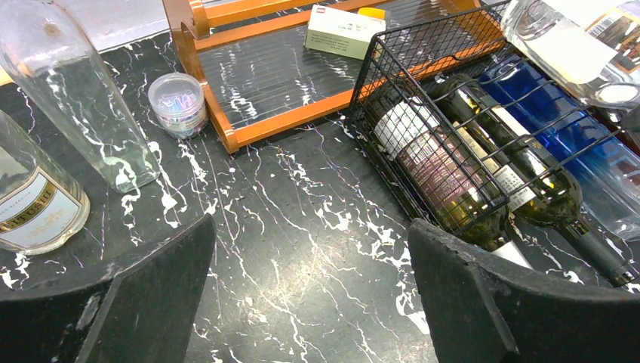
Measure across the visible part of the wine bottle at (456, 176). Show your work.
Real span ≈ 6.6 cm
Opposite edges: (425, 200), (476, 161)
Apparent span = √((476 − 425)² + (200 − 161)²) = 64 px
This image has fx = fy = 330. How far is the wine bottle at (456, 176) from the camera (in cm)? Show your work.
Depth = focal length × real span ÷ apparent span = 330 × 6.6 ÷ 64 = 34.0 cm
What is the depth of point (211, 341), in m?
0.310
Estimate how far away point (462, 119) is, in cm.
40.7
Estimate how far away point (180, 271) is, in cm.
11.3
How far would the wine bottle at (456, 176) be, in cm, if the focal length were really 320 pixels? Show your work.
Depth = focal length × real span ÷ apparent span = 320 × 6.6 ÷ 64 = 33.0 cm
